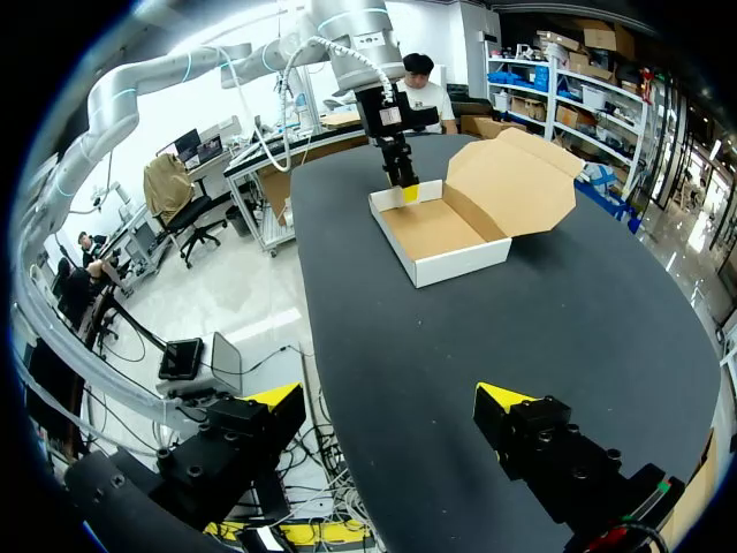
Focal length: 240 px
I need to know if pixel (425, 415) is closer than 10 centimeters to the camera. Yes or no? no
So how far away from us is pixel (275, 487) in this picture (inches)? It's about 24.0 inches away.
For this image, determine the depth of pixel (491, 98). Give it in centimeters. Around 238.3 centimeters.
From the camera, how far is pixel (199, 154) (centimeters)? 191.1 centimeters, roughly.
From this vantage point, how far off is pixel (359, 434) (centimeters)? About 19.8 centimeters.
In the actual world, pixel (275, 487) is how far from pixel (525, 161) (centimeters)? My estimate is 116.0 centimeters.
